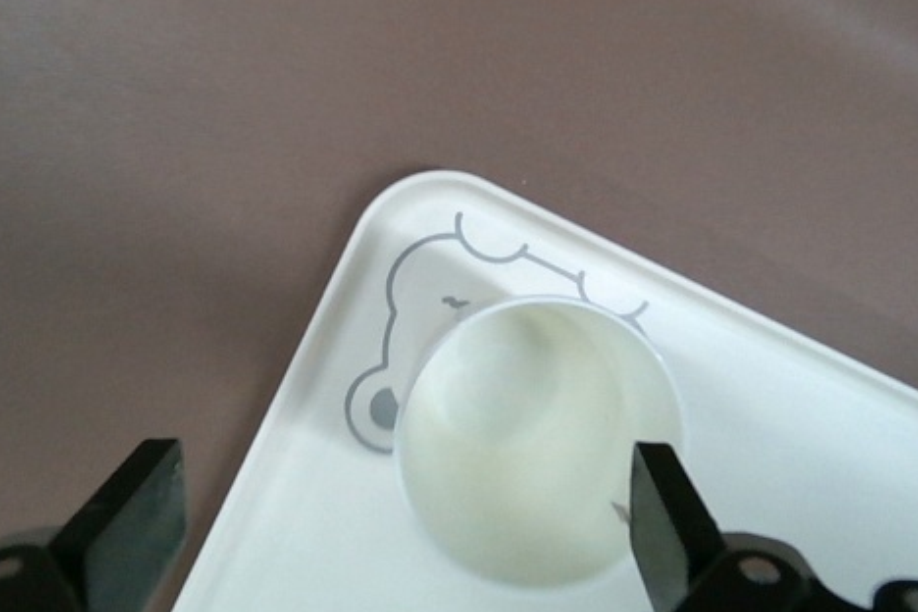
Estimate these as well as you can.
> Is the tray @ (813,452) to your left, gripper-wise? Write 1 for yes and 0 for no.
0
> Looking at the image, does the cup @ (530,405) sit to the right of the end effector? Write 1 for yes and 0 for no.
1
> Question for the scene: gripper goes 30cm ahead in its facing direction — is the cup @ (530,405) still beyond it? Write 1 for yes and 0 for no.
0
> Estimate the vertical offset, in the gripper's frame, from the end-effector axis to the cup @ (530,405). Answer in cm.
Move 2cm down.
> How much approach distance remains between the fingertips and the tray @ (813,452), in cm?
The tray @ (813,452): 11cm.
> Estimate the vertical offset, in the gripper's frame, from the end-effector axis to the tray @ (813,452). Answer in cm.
Move the gripper 4cm down.
